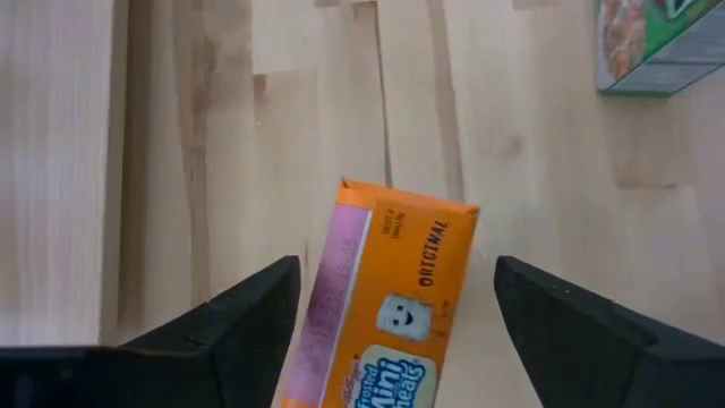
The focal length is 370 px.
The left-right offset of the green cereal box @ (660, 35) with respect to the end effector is 13 cm to the right.
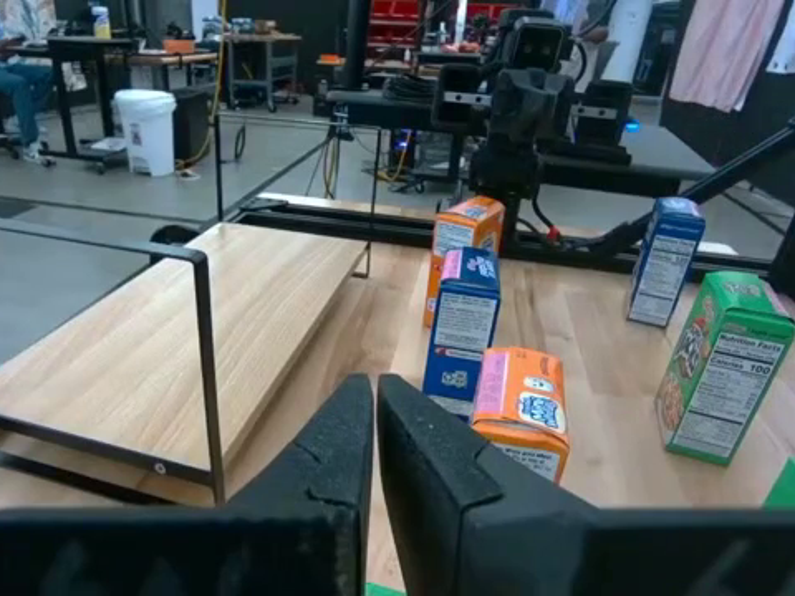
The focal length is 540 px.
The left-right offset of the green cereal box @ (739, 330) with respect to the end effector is 26 cm to the right.
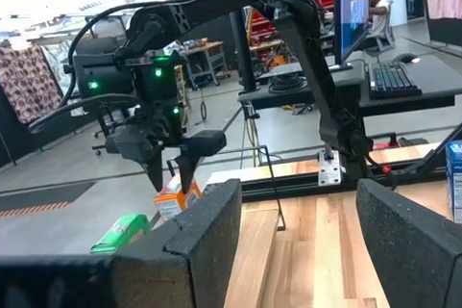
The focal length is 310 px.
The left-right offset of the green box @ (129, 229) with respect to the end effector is 20 cm to the left.
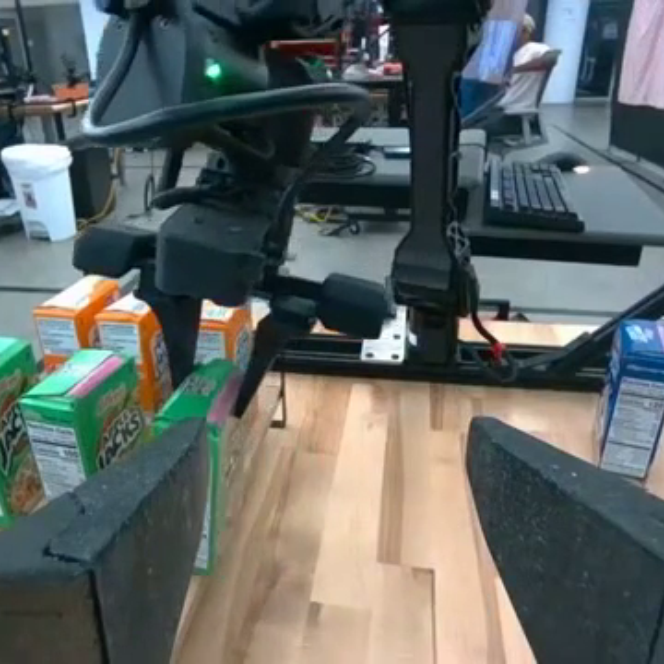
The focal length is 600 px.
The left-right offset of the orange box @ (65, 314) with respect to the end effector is 19 cm to the left.
